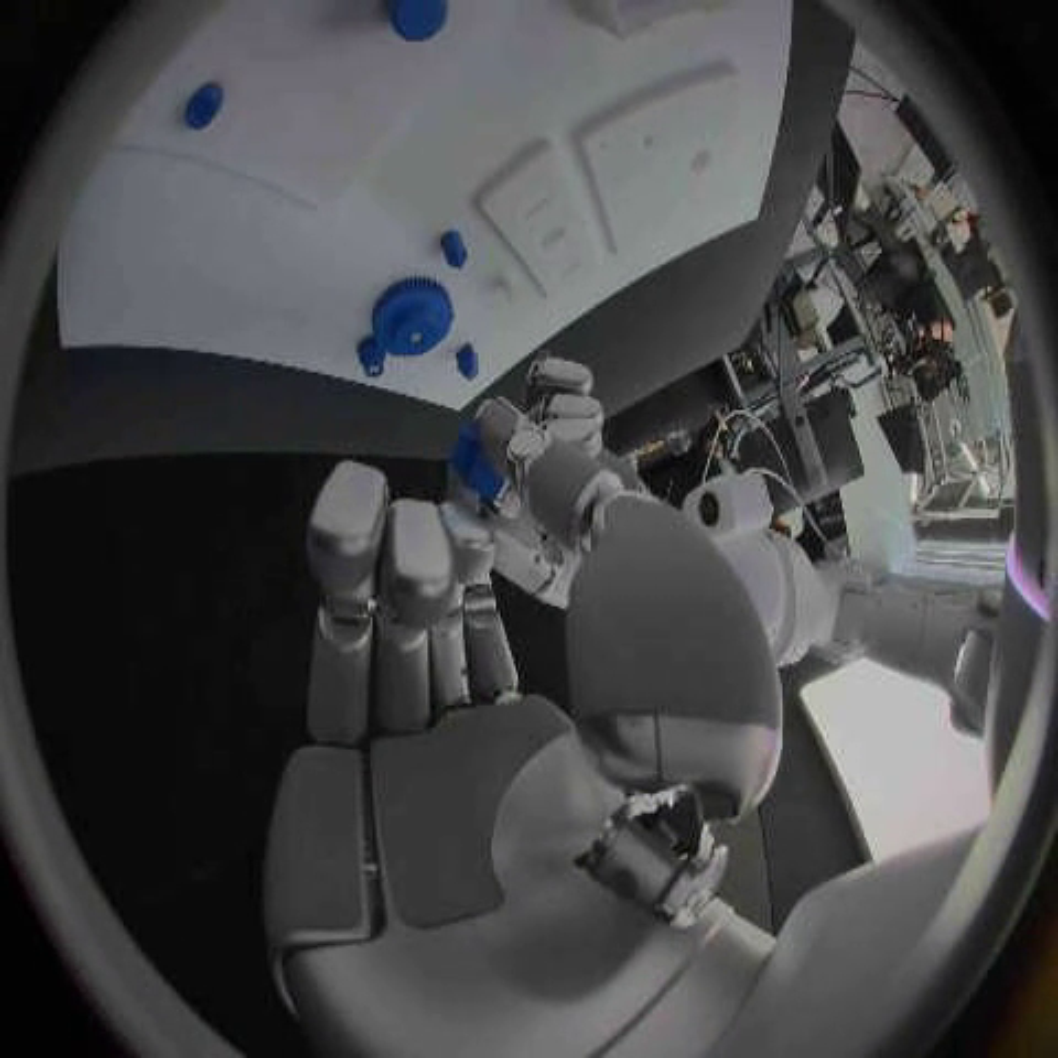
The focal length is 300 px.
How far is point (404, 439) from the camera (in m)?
0.39
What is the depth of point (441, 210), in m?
0.13
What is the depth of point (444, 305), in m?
0.19
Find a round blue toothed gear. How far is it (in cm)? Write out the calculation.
Location: (413, 318)
Opposite edges: (413, 278), (413, 355)
Apparent size = 355 - 278 = 77 px
True size ≈ 4.8 cm
Depth = focal length × true size / apparent size = 300 × 4.8 / 77 = 18.7 cm
